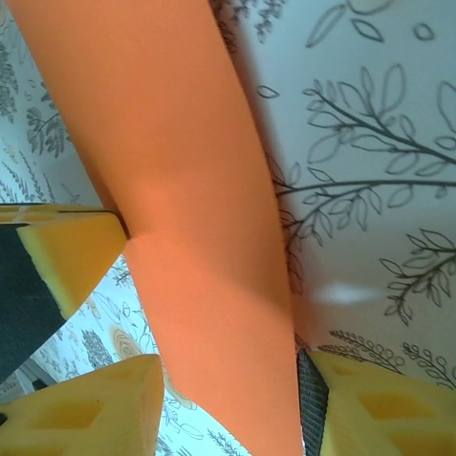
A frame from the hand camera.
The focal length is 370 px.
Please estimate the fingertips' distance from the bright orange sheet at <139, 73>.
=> 8 cm
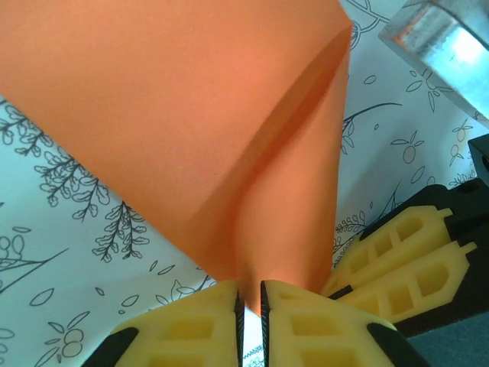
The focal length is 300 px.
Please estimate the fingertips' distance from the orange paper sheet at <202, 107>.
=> 6 cm
